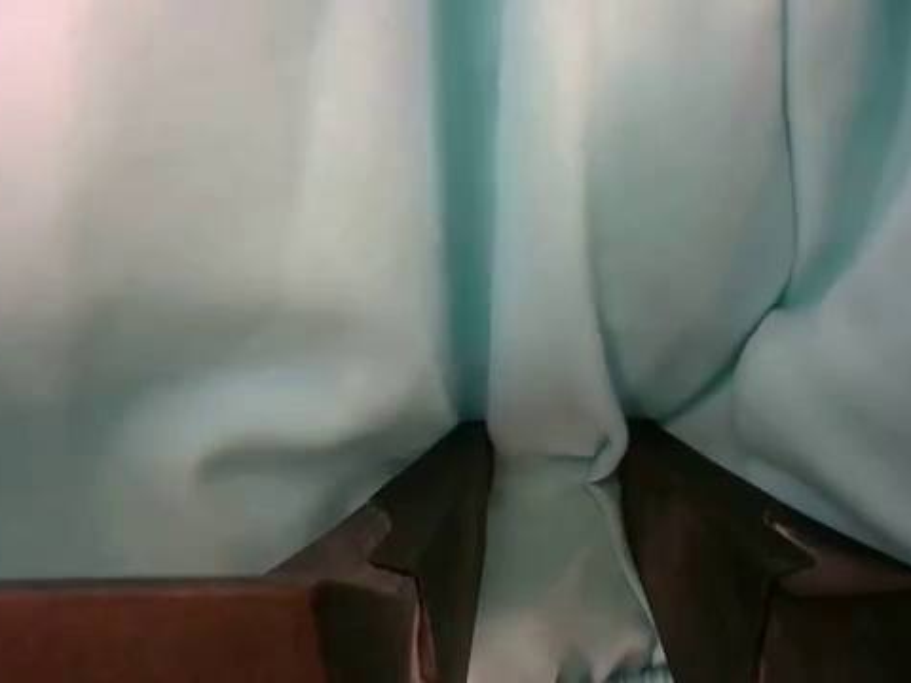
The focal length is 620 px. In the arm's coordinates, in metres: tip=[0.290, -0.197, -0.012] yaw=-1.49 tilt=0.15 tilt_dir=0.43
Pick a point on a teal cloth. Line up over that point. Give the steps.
Teal cloth: at (543, 427)
Spot straight below the gripper: (549, 455)
Gap right in the picture ≈ -0.001 m
Gap up in the picture ≈ 0.008 m
Picture right, in the arm's axes = (cos(yaw), sin(yaw)) = (cos(-1.49), sin(-1.49)) = (0.081, -0.997)
Picture up, in the arm's axes = (-sin(yaw), cos(yaw)) = (0.997, 0.081)
Move = gap right × picture right + gap up × picture up = -0.001 × (0.081, -0.997) + 0.008 × (0.997, 0.081) = (0.008, 0.002) m
Target = tip + move = (0.290, -0.197) + (0.008, 0.002) = (0.298, -0.195) m
Length of the move = √(0.008² + 0.002²) = 0.008 m
Lined up to begin with (within 0.02 m)? 0.008 < 0.02, so yes
